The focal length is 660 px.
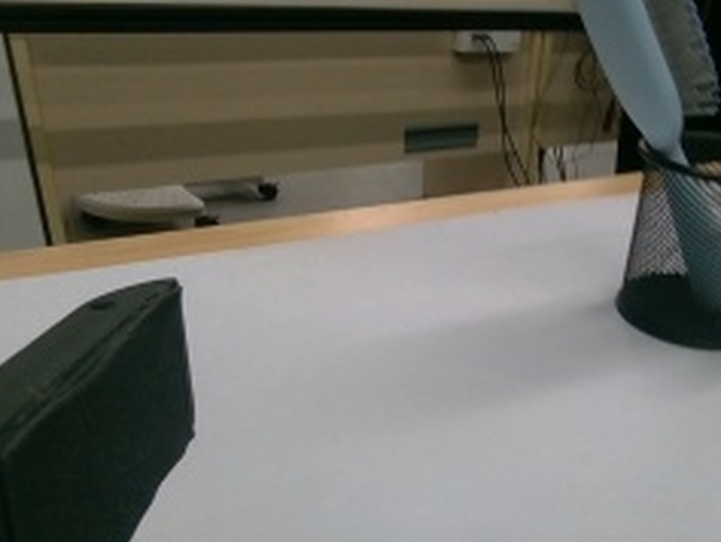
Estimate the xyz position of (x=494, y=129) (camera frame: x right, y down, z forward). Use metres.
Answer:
(0.357, -0.374, 1.715)

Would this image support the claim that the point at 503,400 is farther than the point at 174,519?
Yes

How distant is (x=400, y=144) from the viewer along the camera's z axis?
5.404 feet

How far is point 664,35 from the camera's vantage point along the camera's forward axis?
0.936 feet

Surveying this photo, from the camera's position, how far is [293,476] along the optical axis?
260 millimetres

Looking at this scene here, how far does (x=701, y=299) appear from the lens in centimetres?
32.7

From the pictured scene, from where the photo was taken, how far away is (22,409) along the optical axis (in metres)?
0.064

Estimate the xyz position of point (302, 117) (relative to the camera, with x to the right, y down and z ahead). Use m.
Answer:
(-0.127, -0.351, 1.527)

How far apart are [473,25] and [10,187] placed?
935 mm

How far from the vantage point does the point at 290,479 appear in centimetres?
25.7

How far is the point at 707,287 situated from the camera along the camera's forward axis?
0.323 metres

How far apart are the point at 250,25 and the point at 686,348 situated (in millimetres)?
933

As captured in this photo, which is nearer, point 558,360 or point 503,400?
point 503,400

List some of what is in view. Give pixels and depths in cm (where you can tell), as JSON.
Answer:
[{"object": "pale blue hairbrush", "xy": [643, 13], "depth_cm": 27.4}, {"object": "black mesh cup", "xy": [710, 245]}]

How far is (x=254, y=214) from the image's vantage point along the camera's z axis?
2161mm

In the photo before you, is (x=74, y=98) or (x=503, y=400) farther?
(x=74, y=98)

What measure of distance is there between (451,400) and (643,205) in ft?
0.497

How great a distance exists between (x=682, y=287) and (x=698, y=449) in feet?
0.313
